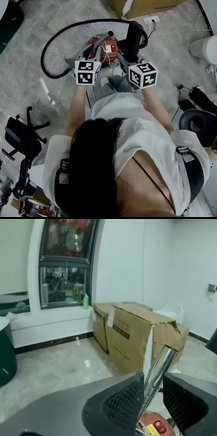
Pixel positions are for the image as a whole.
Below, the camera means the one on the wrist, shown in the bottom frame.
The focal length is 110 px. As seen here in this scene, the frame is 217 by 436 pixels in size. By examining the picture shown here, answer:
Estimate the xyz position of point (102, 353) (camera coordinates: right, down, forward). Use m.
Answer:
(-0.083, 0.322, 1.398)

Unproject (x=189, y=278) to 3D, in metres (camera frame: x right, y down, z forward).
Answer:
(1.404, -0.924, 1.420)

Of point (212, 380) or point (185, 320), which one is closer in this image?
point (212, 380)

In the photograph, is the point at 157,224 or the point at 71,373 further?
the point at 157,224

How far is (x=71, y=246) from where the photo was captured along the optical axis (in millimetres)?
1348

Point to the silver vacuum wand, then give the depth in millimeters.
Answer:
(161,364), 157 millimeters

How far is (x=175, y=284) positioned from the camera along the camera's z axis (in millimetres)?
1702

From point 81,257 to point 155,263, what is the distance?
1272 mm

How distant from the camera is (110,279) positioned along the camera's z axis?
148.0 cm

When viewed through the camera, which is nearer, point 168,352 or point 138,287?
point 168,352

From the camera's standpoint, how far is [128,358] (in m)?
0.85

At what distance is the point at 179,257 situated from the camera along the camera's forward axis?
1.49 meters

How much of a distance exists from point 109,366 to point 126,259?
148.8 centimetres

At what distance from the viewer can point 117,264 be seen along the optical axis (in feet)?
4.65

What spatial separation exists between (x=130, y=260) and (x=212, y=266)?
4.617ft

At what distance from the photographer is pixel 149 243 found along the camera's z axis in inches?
55.67

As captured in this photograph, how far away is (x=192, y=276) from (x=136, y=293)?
110.9 centimetres

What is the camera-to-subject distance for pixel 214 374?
79.0 centimetres
